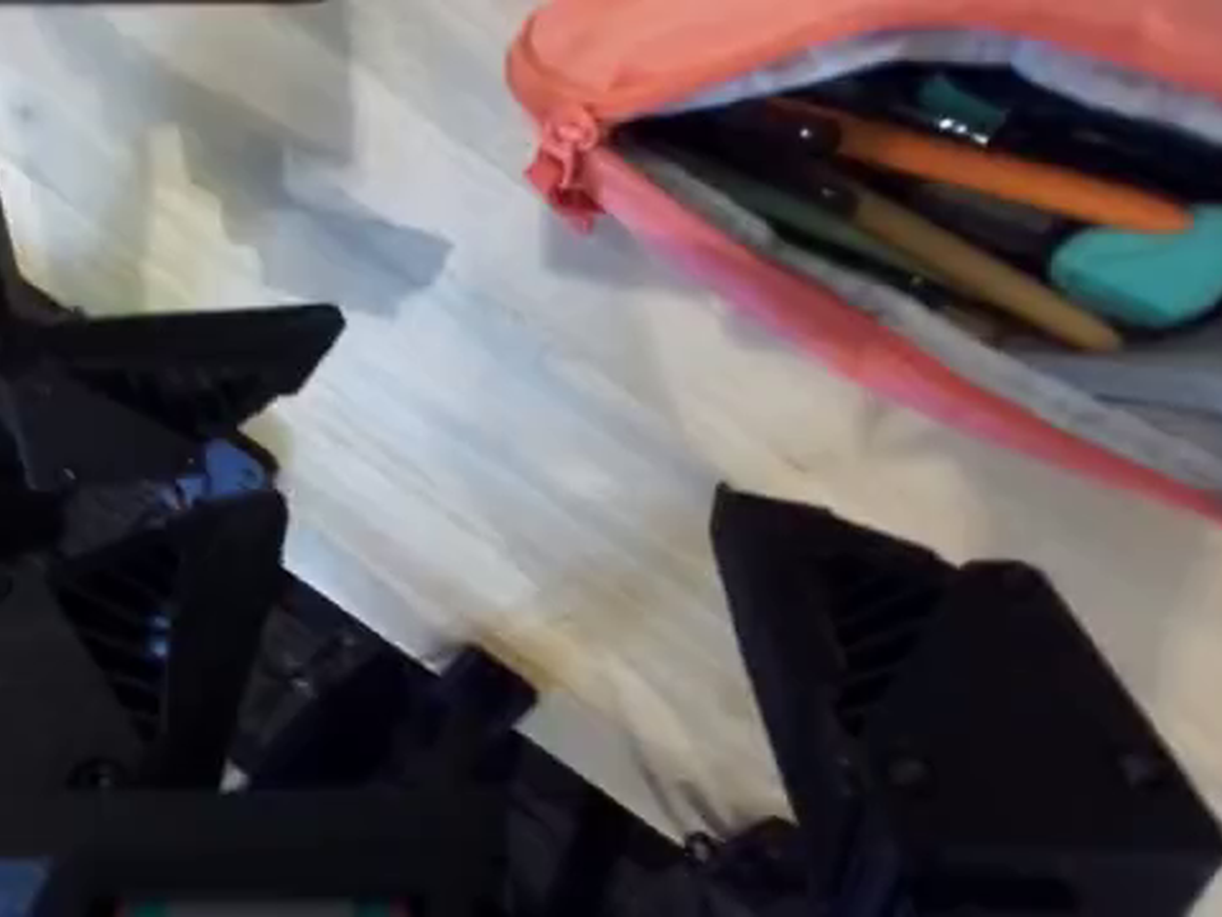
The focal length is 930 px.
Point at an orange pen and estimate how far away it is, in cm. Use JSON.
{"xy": [991, 174], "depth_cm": 23.4}
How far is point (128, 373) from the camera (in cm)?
27.4
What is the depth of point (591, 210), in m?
0.23
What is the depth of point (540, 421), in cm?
38.4
